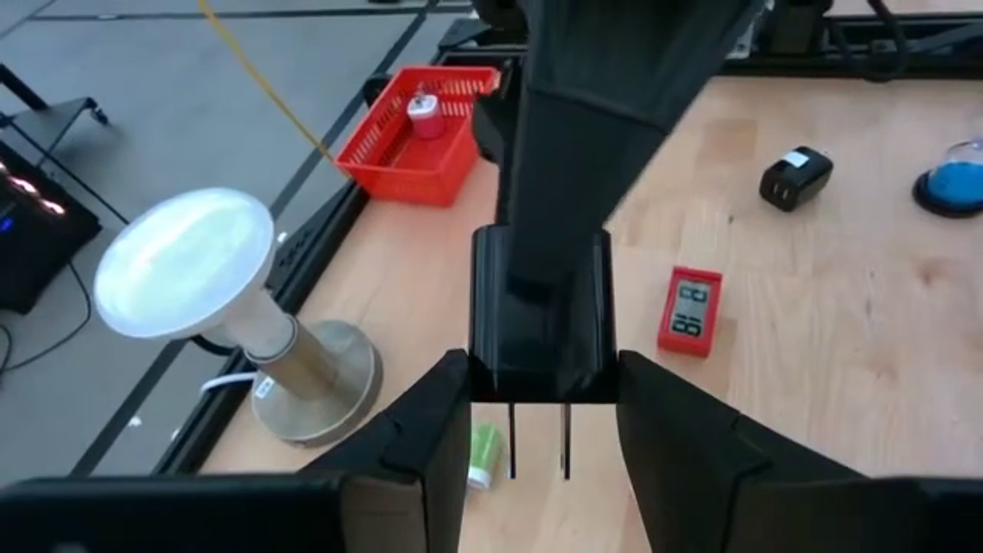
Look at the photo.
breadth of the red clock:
33 millimeters.
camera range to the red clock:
344 millimeters.
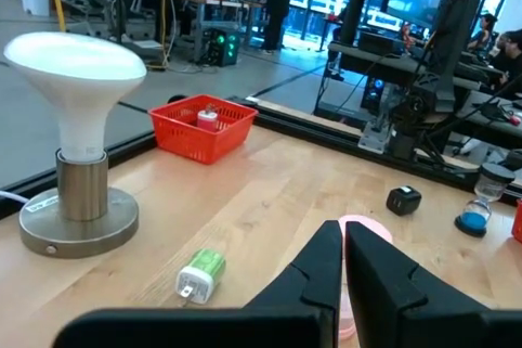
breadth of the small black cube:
45 millimeters.
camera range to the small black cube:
499 millimeters.
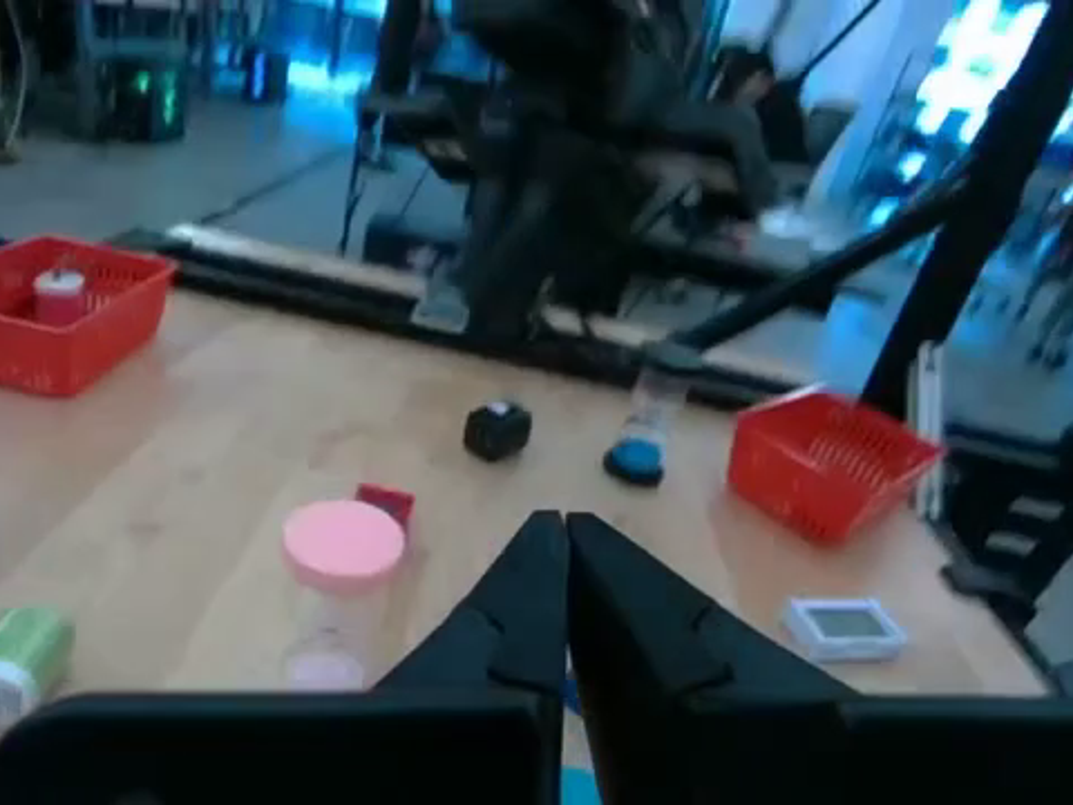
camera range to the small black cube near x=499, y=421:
508 millimeters.
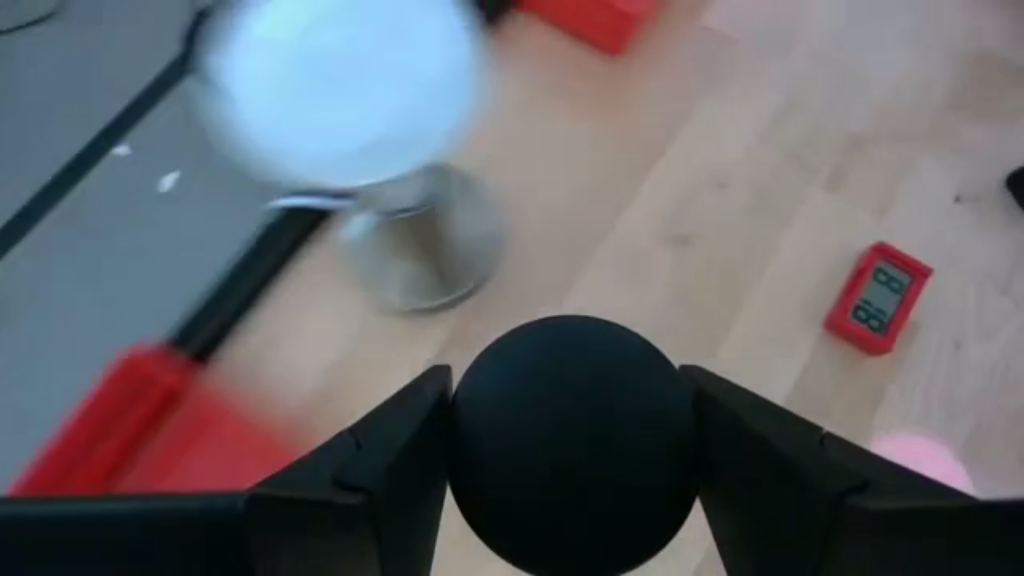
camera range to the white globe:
162 millimeters.
